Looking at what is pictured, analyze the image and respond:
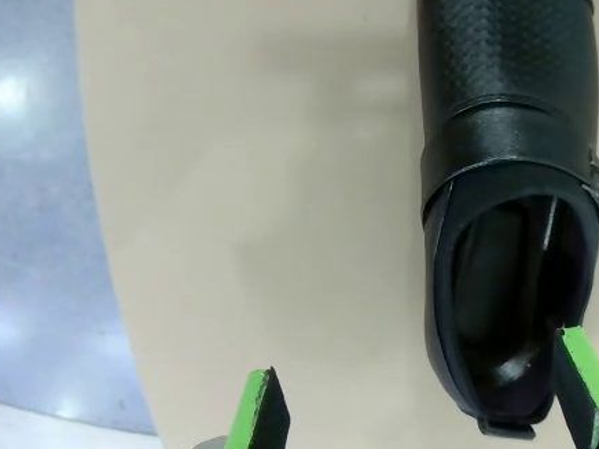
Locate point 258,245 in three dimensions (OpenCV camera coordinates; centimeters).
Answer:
(-2.4, 1.2, 29.2)

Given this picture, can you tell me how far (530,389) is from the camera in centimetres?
20.6

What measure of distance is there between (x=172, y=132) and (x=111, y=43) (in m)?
0.066

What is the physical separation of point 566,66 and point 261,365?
254 mm

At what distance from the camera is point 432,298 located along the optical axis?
0.196 metres

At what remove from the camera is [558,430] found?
30.3 cm

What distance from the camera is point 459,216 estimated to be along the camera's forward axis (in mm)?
170

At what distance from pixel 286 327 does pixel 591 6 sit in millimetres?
251

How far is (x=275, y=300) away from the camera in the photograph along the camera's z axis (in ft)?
0.993

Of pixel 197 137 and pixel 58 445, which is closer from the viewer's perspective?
pixel 197 137

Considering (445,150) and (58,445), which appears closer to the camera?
(445,150)

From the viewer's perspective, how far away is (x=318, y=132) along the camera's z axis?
26.3 cm

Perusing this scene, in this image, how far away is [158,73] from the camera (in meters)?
0.267

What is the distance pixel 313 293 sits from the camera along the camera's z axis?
296 millimetres

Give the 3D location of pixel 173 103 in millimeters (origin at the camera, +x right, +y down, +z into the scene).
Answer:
(-72, -68, 272)

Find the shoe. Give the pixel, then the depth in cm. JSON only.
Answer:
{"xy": [513, 131], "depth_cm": 16.1}

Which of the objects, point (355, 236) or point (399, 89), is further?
point (355, 236)

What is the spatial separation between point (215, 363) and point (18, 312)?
161.5 cm
